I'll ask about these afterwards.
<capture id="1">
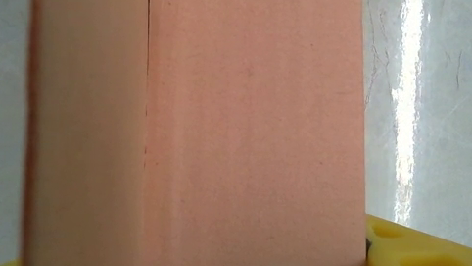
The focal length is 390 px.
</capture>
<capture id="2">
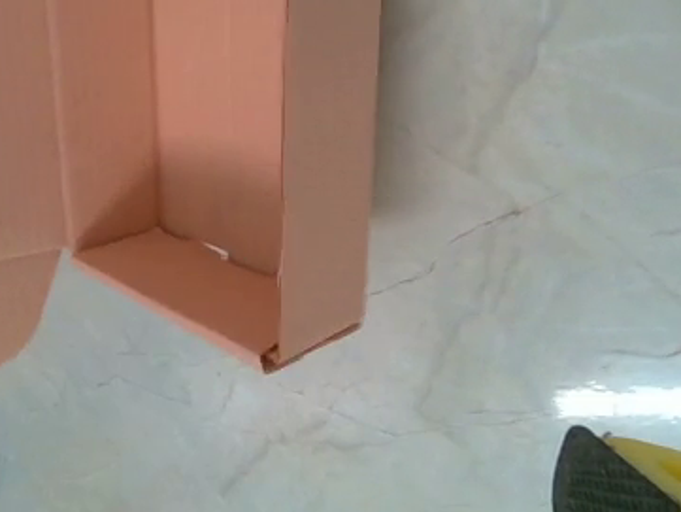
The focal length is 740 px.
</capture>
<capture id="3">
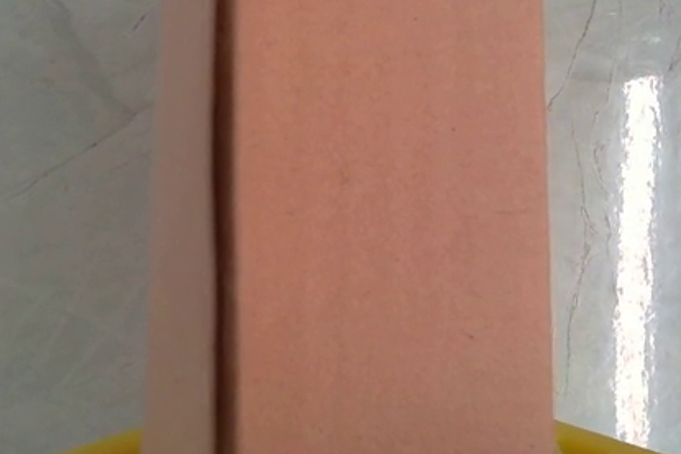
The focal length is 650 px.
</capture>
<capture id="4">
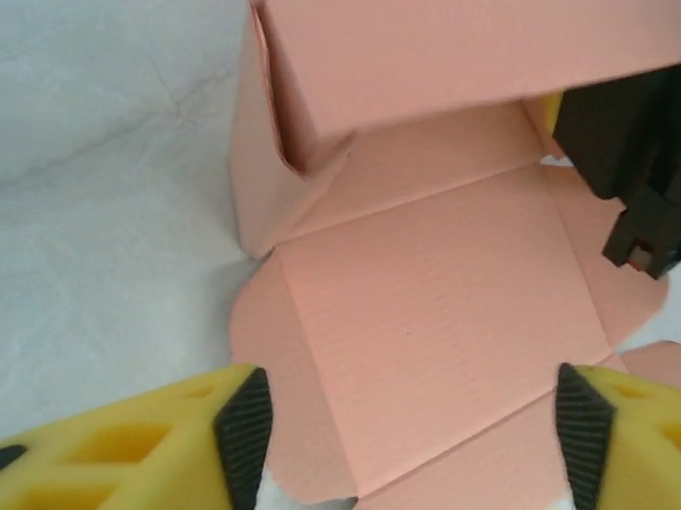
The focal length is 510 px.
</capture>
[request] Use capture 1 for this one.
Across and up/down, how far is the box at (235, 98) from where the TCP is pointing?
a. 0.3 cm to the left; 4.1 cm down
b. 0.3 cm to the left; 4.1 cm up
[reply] b
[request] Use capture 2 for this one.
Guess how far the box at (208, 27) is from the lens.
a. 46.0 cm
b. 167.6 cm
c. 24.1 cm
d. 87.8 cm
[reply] c
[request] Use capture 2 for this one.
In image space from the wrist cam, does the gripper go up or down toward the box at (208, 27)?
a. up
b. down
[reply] a
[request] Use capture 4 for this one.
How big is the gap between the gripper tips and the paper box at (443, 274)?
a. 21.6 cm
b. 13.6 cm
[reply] b
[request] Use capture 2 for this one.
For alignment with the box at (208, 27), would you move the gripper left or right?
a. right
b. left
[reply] b
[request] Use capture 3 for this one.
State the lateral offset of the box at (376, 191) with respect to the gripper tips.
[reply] 0.2 cm to the right
